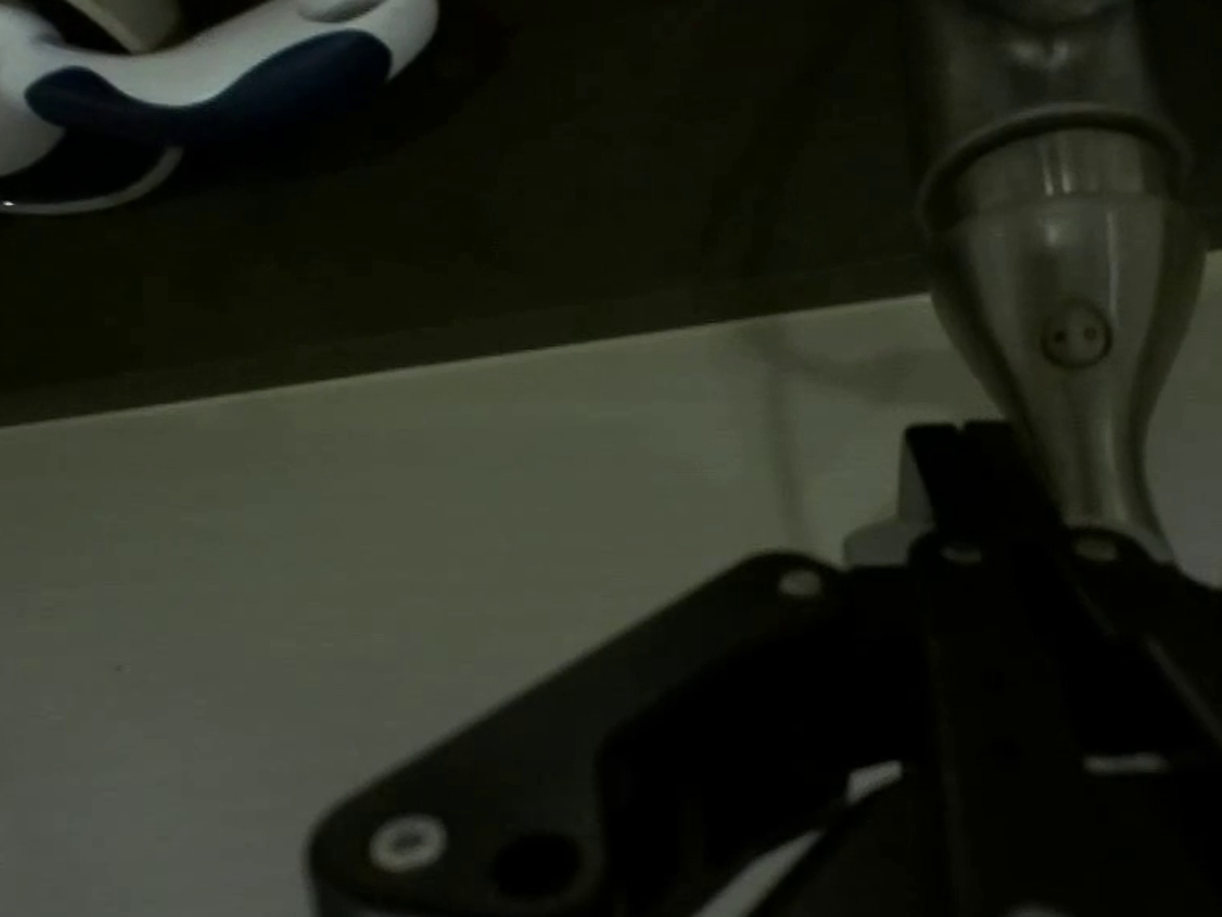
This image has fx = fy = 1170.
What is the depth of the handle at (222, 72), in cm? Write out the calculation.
True span ~ 10.7 cm
Opposite edges: (36, 113), (434, 26)
Span in pixels = sqrt((434 - 36)**2 + (113 - 26)**2) = 407 px
Distance = focal length * true span / span in pixels = 1170 * 10.7 / 407 = 30.8 cm
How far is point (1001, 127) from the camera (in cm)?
20.0
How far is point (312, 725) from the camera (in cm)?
32.3
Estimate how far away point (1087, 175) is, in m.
0.196
